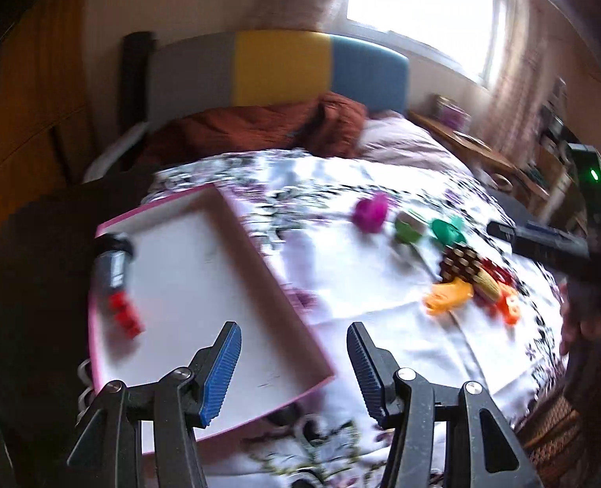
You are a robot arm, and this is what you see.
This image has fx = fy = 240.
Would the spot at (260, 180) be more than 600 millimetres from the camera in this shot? No
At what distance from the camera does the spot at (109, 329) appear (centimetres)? 18.5 centimetres.
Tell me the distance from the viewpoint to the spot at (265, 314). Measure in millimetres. Somewhere near 223 millimetres.
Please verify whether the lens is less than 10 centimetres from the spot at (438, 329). No
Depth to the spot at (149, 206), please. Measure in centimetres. About 29.6 centimetres.
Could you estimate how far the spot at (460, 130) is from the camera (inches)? The spot at (460, 130) sits about 44.5 inches away.
